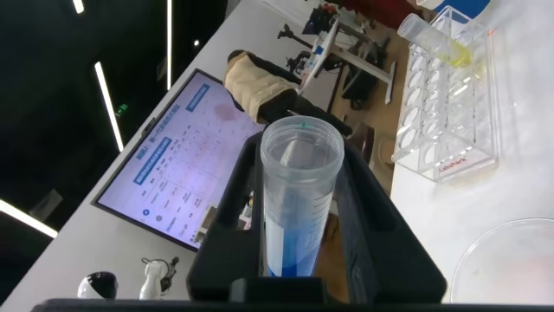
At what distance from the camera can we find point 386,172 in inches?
48.12

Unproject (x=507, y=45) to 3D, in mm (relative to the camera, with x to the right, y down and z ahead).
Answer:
(300, -139, 352)

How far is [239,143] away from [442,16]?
2.85 m

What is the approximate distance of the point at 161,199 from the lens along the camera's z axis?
8.683 feet

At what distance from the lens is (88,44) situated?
411.0 cm

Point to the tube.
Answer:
[298,195]

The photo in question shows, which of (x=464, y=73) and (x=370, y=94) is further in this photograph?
(x=370, y=94)

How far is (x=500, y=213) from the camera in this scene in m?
0.26

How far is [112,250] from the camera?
2657 millimetres

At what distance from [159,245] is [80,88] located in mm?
3099

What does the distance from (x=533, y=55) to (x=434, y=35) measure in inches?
4.24

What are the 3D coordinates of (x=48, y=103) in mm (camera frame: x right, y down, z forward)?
(-3201, -732, 3950)

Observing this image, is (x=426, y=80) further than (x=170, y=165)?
No

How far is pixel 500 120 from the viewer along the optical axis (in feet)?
1.02

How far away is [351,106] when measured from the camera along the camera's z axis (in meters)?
3.25

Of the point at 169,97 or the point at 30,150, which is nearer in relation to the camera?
the point at 169,97

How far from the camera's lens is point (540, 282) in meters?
0.21

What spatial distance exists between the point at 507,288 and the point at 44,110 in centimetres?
512.5
